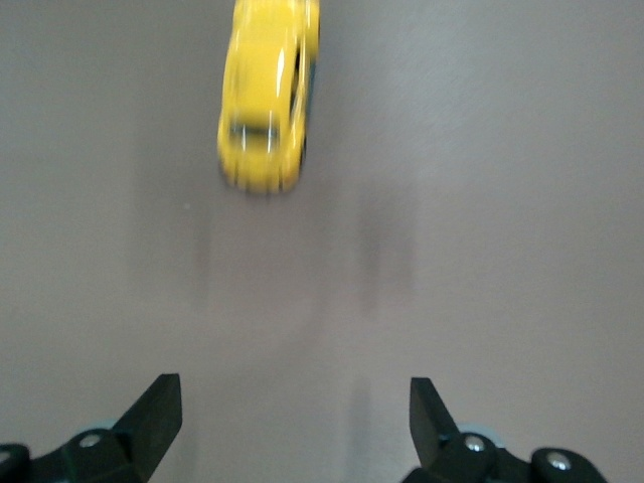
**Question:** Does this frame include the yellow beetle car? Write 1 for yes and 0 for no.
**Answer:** 1

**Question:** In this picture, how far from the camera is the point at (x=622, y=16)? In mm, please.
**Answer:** From the viewpoint of this photo, the point at (x=622, y=16) is 219 mm away.

